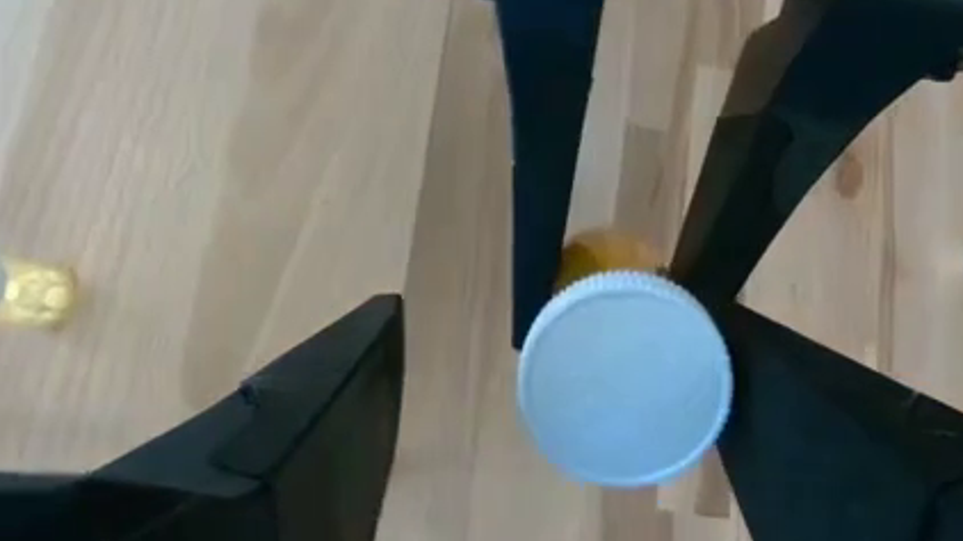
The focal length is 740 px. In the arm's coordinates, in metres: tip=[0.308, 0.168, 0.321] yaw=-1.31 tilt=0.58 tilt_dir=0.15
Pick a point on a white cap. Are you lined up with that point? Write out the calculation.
White cap: pixel (621, 359)
Spot straight below the gripper: (565, 333)
Gap right in the image ≈ 0.003 m
Gap up in the image ≈ -0.004 m
Image right, in the arm's axes = (cos(yaw), sin(yaw)) = (cos(-1.31), sin(-1.31)) = (0.258, -0.966)
Image up, in the arm's axes = (-sin(yaw), cos(yaw)) = (0.966, 0.258)
Move = gap right · image right + gap up · image up = 0.003 · (0.258, -0.966) + (-0.004) · (0.966, 0.258) = (-0.003, -0.004) m
Target = tip + move = (0.308, 0.168) + (-0.003, -0.004) = (0.305, 0.164) m
Distance to move = √((-0.003)² + (-0.004)²) = 0.005 m
Lined up (within 0.02 m)? 0.005 < 0.02, so yes
